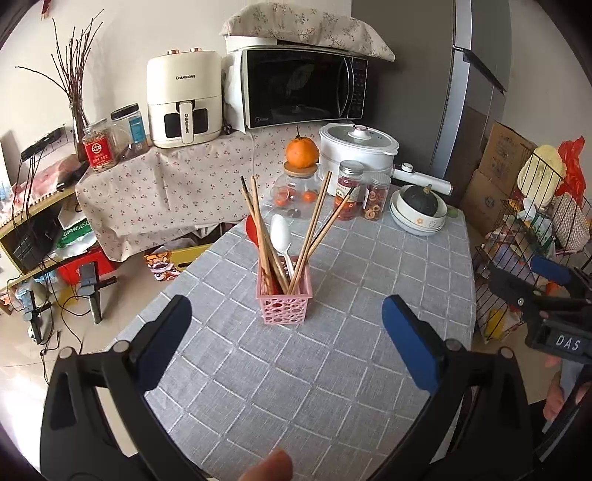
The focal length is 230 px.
Which one is less deep in the scene, point <363, 127> or point <190, 292>?
Point <190, 292>
Give the depth of the fryer @ <184, 98> relative to the camera.
49.4 cm
Point <434, 84> and point <416, 153>: how much farther off is the second one?
20.8 cm
Out of point <124, 134> and point <263, 137>, which is closer in?
Point <124, 134>
From the camera, how far is point <209, 257>?
47.2 cm
How much distance lies between the fryer @ <184, 98> and point <434, 84>, point to point?
82.8 cm
how far apart point <263, 137> and point <209, 257>
41.5 cm
